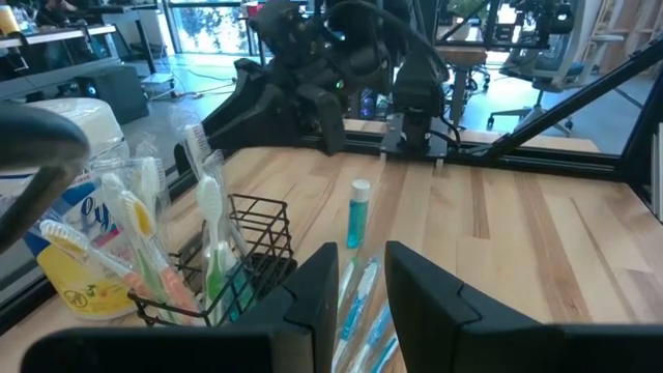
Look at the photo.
How far is the fingertip position from the small bottle at <359, 184>? Tell me briefly.

0.301 meters.

